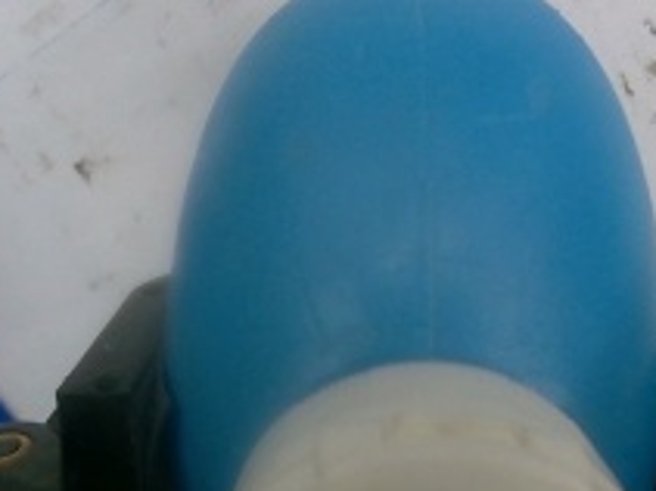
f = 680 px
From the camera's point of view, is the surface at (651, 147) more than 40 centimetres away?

no

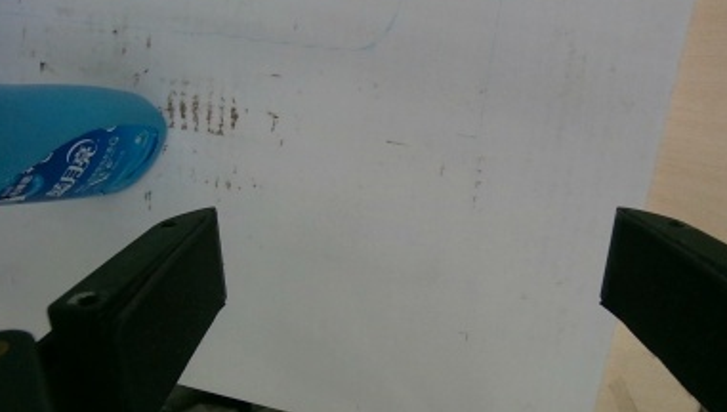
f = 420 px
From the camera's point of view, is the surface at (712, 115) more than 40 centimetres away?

no

